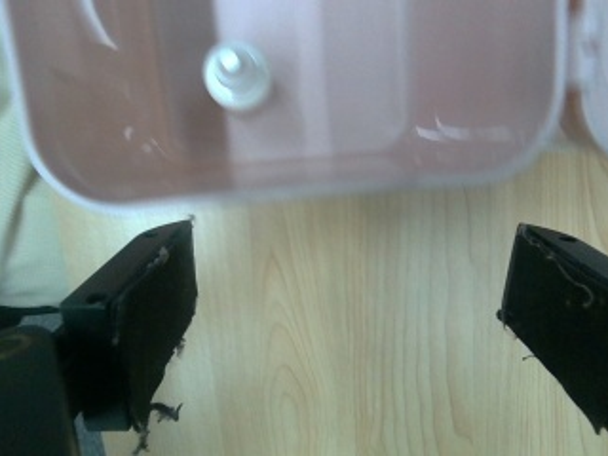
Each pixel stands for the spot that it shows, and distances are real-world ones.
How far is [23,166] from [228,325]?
0.558 ft

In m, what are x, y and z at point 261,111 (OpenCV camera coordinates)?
(-0.025, -0.067, 0.238)

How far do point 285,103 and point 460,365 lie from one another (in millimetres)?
209

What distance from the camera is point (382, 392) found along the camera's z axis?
28.2 cm

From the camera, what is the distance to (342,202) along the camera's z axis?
25.4 centimetres

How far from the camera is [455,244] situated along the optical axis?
0.865ft

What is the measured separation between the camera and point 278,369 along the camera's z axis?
27.3 centimetres

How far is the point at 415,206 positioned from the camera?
257 millimetres

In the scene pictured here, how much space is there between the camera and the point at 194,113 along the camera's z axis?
236mm

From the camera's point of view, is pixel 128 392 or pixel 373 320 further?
pixel 373 320

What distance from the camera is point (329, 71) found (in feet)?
0.774

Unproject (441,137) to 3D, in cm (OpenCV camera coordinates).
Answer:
(8.0, -5.2, 23.8)

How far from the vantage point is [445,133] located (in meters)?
0.237

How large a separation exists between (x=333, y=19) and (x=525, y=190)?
0.517ft

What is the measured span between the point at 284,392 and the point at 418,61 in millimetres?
224

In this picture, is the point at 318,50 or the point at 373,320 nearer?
the point at 318,50

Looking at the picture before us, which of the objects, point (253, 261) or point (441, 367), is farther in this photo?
point (441, 367)

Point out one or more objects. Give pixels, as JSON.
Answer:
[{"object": "box wall", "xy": [287, 189]}]
